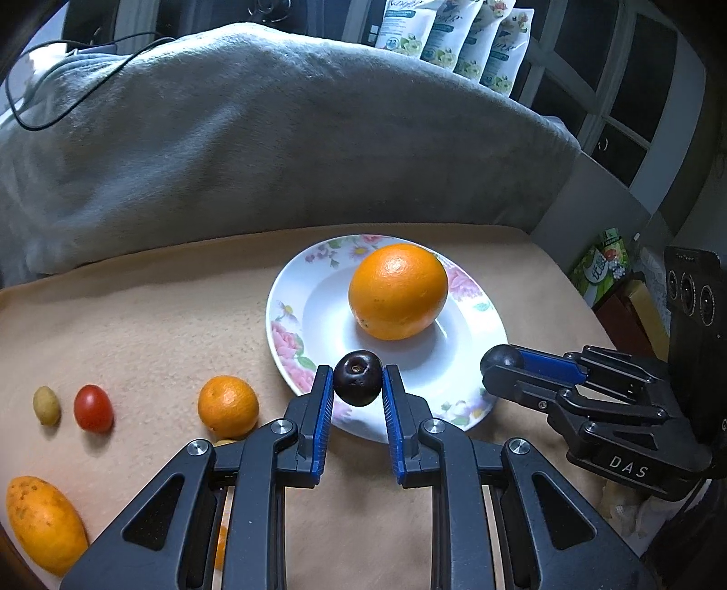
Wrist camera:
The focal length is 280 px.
Operator: Is it the case that the dark plum at x=358, y=378 lies farther from the camera than the large orange at x=399, y=290?
Robot: No
Operator: What's the depth of the grey blanket at x=272, y=149 in this frame? Reply in plain English.
Robot: The grey blanket at x=272, y=149 sits about 17.6 centimeters away.
Operator: Need depth of the small mandarin at x=226, y=407 from the camera. Reply in plain English.
Robot: That's 12.9 centimeters.
Operator: Does point x=533, y=508 or the white floral plate at x=313, y=314 sit farther from the camera? Reply in plain English.
Robot: The white floral plate at x=313, y=314 lies farther out.
